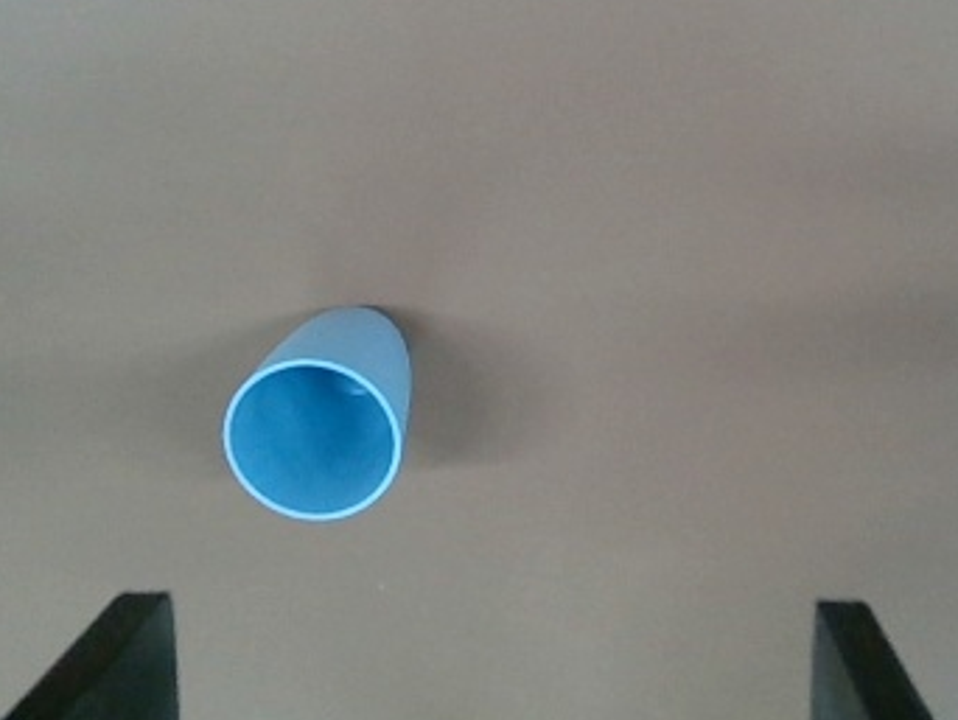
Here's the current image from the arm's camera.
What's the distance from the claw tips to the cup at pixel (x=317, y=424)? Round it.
My estimate: 0.40 meters.

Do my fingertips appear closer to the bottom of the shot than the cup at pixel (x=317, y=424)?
Yes.

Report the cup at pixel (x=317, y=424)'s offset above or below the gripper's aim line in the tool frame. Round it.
You'd move 0.08 meters down.

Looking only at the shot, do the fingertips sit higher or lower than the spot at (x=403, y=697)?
In the shot, the fingertips appear higher than the spot at (x=403, y=697).

